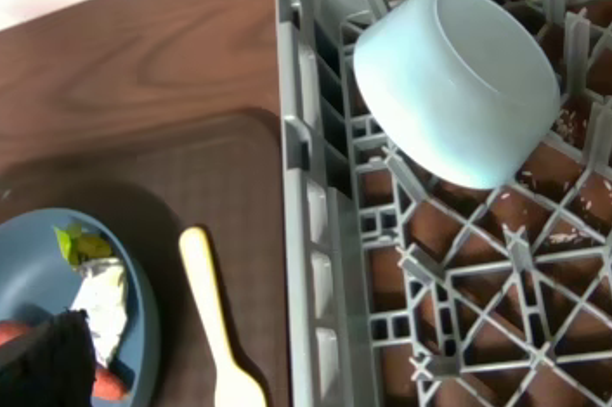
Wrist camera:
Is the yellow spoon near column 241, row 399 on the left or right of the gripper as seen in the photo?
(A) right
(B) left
(B) left
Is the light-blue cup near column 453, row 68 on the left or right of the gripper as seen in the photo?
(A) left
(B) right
(B) right
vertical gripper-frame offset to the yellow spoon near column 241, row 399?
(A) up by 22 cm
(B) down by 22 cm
(B) down by 22 cm
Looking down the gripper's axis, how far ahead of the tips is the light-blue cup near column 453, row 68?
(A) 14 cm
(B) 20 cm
(B) 20 cm
